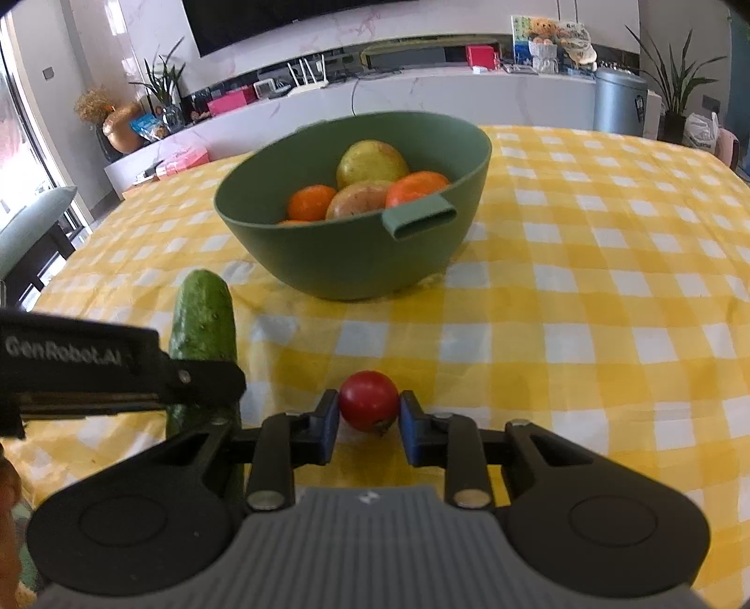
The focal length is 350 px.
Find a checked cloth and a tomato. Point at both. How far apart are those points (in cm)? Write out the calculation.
Checked cloth: at (586, 305), depth ≈ 19.7 cm
Tomato: at (369, 399), depth ≈ 13.7 cm
Gap in the image plane ≈ 14.6 cm
Depth gap = 19.7 − 13.7 = 6.0 cm
Straight-line distance = √(gap in the image plane² + depth gap²) = √(14.6² + 6.0²) = 15.8 cm
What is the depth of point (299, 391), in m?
0.197
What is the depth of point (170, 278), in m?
0.308
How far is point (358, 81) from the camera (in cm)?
137.8
